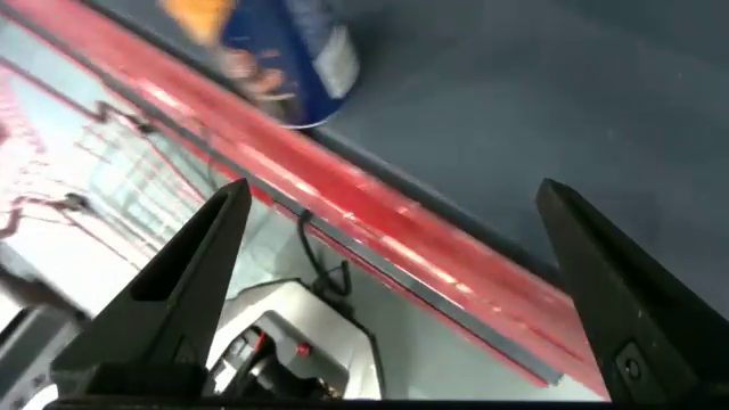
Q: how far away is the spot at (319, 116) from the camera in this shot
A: roughly 20.1 cm
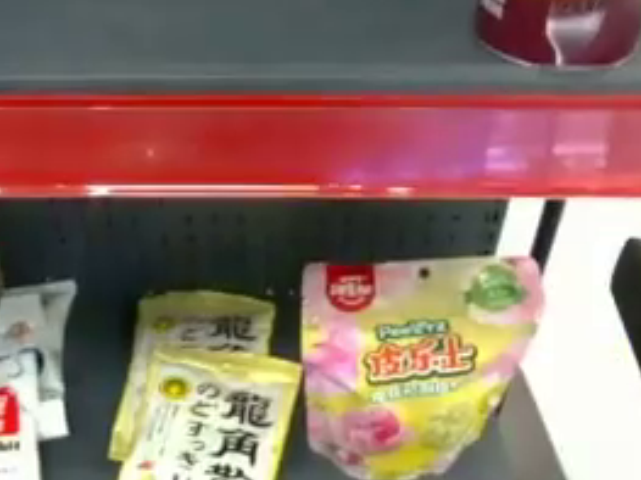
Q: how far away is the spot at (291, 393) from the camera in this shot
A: roughly 70.2 cm
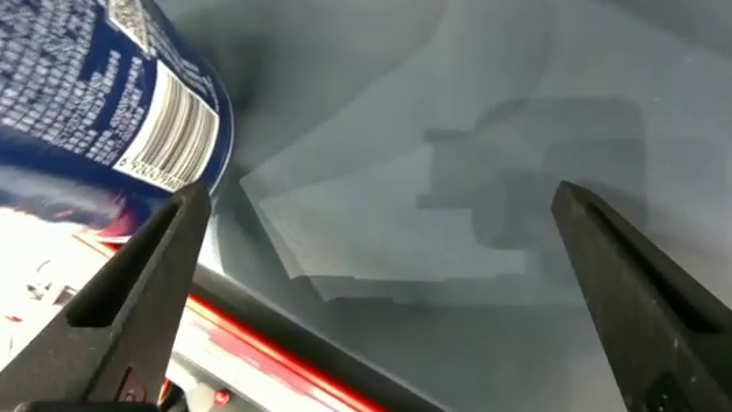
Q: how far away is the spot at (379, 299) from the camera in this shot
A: roughly 13.4 cm
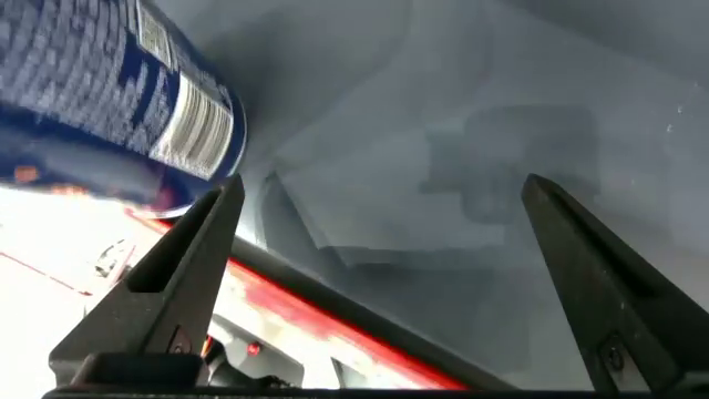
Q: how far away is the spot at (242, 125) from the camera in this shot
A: roughly 15.5 cm
